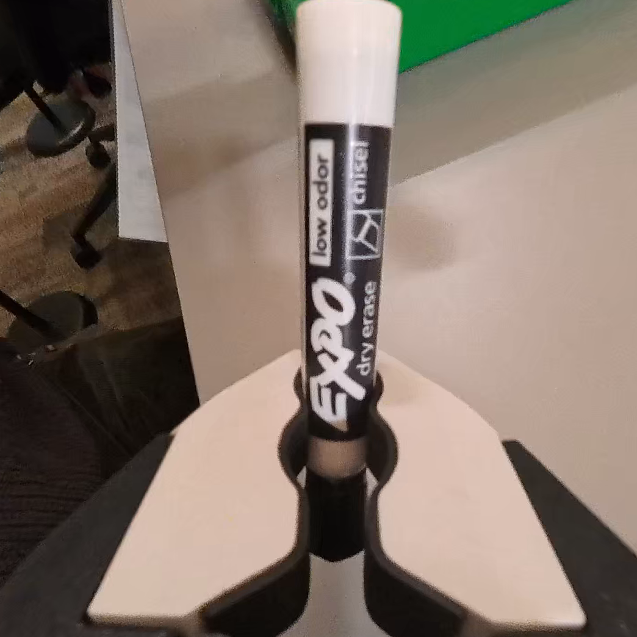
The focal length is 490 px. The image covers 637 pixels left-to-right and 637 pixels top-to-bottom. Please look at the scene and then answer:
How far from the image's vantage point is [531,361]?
0.704 ft

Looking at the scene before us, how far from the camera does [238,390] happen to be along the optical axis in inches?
4.32

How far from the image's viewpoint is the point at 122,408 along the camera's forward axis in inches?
13.83

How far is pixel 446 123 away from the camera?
1.020 ft

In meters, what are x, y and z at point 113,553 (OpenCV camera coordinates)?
(-0.030, 0.035, 0.069)

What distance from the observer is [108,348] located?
0.39m

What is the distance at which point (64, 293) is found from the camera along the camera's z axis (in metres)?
1.31

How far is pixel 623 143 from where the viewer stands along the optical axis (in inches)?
10.62

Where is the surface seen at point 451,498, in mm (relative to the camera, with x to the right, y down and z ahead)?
(23, 31, 78)

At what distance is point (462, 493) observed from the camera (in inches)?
3.12

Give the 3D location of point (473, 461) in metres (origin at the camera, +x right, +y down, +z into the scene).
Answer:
(0.029, 0.027, 0.087)

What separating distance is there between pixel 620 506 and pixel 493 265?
12.5cm

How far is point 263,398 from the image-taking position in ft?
0.35
